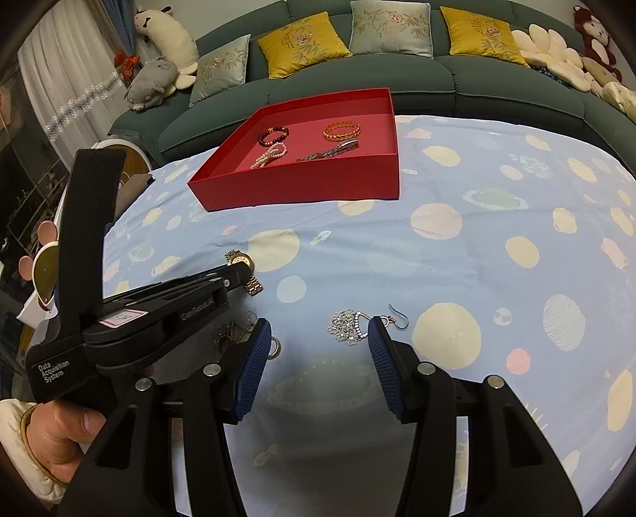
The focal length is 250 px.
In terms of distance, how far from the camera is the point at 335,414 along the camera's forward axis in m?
0.125

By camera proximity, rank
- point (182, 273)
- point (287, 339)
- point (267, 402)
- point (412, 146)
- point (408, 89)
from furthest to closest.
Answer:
point (408, 89)
point (412, 146)
point (182, 273)
point (287, 339)
point (267, 402)

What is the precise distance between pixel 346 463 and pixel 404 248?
0.159 meters

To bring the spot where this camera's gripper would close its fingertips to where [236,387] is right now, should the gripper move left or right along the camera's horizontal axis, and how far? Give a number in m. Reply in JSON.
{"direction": "left", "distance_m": 0.029}

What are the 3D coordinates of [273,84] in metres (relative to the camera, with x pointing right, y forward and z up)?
(-0.194, 0.854, 0.755)

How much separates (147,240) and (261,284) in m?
0.241

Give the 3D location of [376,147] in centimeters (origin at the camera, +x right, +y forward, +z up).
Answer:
(7.6, 28.8, 14.3)

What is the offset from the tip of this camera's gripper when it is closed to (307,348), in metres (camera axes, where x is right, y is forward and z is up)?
(-0.008, 0.028, -0.024)

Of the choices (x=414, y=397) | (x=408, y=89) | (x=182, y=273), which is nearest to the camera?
(x=414, y=397)

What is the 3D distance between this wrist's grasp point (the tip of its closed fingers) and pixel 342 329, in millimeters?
36

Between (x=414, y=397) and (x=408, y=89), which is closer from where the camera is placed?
(x=414, y=397)

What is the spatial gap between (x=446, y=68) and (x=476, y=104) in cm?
18.1

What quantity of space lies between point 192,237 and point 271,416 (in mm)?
227

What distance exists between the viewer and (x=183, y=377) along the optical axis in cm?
16.2

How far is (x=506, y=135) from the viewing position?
0.252m

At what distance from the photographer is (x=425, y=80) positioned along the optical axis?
624mm

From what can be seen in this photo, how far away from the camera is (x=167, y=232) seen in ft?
0.979

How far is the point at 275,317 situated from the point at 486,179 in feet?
0.828

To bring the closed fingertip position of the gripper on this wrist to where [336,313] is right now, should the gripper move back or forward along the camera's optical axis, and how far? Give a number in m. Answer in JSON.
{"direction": "forward", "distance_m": 0.039}

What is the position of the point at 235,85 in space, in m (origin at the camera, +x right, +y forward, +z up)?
(-0.444, 1.013, 0.921)

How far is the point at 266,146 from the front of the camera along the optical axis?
1.212ft

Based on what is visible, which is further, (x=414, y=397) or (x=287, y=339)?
(x=287, y=339)

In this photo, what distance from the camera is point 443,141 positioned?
266 millimetres

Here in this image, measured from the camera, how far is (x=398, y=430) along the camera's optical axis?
0.109 metres

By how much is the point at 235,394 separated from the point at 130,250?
36.5 centimetres

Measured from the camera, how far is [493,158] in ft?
0.748

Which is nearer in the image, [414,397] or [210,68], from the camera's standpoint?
[414,397]
